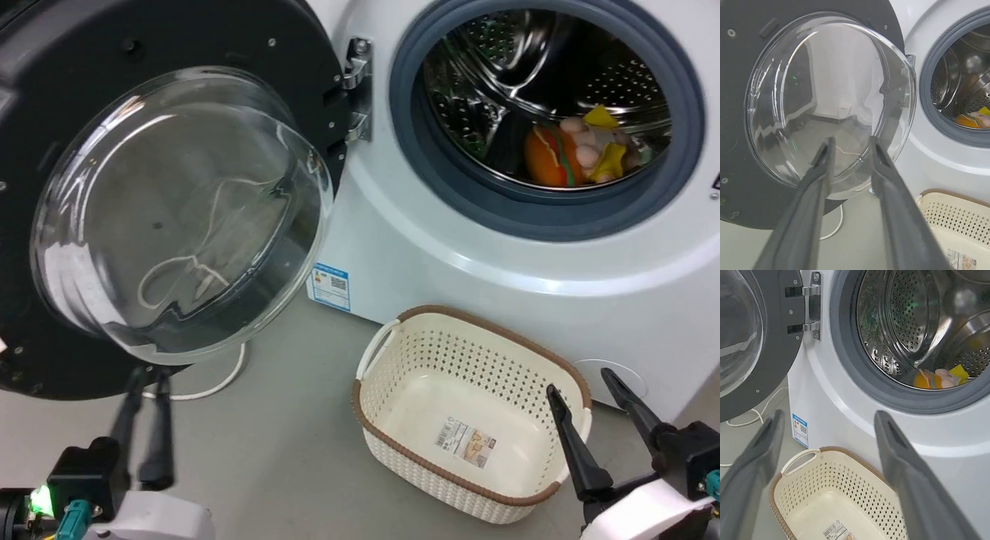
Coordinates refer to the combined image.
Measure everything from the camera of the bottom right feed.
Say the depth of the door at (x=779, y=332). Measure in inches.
18.1 in
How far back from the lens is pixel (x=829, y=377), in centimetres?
56.3 cm
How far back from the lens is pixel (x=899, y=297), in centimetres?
75.3 cm
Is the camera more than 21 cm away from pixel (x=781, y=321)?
yes
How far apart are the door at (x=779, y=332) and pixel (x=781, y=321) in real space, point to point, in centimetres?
2.2 cm
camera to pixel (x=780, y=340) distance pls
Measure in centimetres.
46.8 cm
